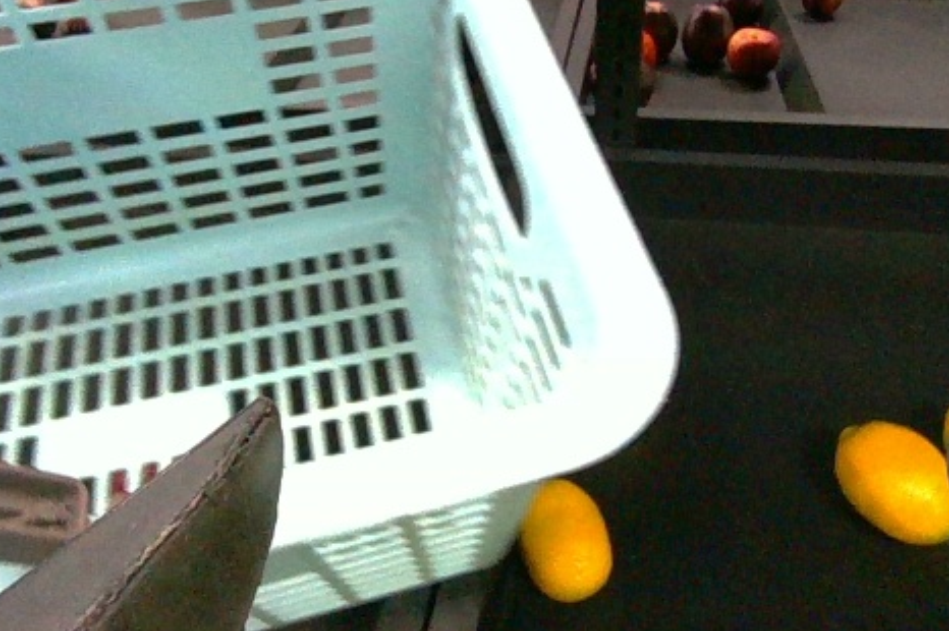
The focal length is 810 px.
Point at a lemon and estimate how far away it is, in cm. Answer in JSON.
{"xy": [888, 467], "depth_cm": 54.0}
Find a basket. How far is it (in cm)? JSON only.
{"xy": [196, 190], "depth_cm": 41.0}
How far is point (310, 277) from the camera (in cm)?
45.0
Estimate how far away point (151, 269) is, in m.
0.439
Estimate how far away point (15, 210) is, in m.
0.393
